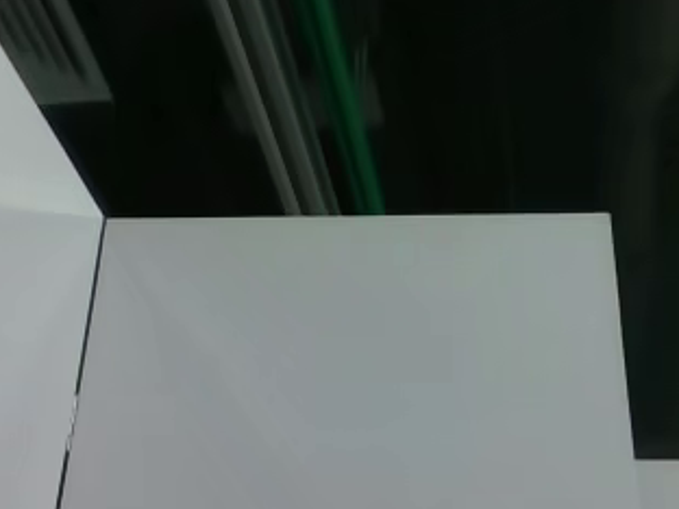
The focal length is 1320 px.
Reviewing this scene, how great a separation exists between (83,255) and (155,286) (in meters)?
0.059

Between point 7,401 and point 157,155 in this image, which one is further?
point 157,155

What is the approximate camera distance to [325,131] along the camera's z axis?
3.353 m

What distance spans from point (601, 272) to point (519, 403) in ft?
0.416

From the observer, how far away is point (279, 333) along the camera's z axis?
97.6 centimetres

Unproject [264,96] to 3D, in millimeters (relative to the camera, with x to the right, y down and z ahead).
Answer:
(-173, -365, 3041)

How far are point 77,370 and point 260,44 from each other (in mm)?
2036

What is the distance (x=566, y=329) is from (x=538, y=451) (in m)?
0.101

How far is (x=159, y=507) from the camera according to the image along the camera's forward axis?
899 mm

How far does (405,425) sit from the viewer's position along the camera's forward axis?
925 millimetres

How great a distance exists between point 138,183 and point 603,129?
131.8 centimetres

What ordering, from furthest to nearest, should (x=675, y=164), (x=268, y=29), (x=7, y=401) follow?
(x=675, y=164), (x=268, y=29), (x=7, y=401)

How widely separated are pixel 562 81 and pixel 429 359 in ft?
9.096

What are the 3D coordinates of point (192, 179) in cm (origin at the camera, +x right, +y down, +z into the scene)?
(-39.6, -20.3, 355.6)

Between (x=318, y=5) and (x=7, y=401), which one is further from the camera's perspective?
(x=318, y=5)

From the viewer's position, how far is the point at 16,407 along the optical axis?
33.48 inches

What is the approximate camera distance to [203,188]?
3.595 m

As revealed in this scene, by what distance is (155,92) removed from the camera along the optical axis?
128.37 inches

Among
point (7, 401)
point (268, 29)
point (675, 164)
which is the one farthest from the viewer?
point (675, 164)

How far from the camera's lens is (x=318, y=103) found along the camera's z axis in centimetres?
326.6

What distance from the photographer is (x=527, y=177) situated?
3982 millimetres

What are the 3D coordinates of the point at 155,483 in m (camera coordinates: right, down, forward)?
(-0.126, 0.157, 0.909)

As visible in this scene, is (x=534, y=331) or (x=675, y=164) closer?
(x=534, y=331)
